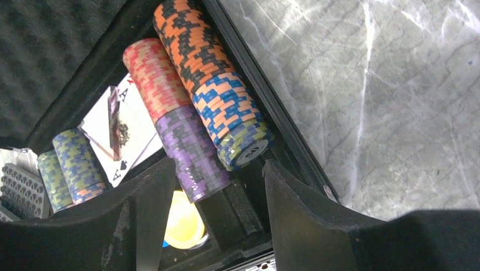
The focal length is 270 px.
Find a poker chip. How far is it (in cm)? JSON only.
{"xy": [78, 159], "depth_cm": 28.2}
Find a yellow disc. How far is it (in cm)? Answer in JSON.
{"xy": [186, 229], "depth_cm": 23.3}
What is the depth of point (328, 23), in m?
0.187
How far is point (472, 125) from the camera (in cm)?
15.0
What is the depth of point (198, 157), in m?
0.197
